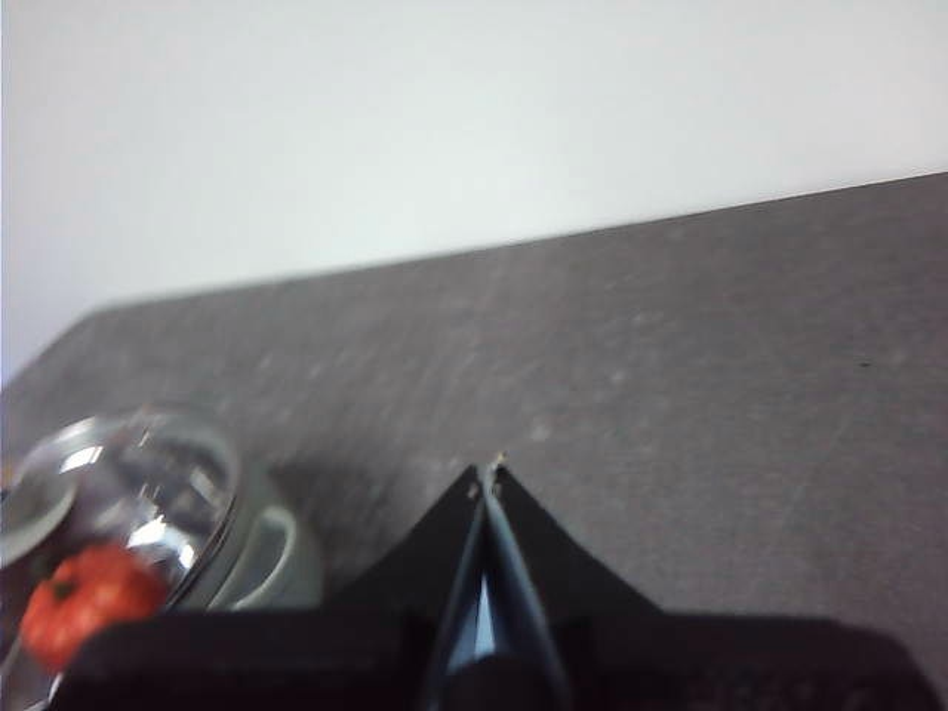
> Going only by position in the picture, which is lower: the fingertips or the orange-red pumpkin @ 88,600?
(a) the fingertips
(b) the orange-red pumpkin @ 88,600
b
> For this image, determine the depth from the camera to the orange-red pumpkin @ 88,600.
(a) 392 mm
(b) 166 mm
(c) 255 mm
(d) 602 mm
a
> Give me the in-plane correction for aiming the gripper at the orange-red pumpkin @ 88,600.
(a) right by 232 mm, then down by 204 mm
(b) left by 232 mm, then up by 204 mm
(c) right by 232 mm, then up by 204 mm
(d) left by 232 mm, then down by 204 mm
d
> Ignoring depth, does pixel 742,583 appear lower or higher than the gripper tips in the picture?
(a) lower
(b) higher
a
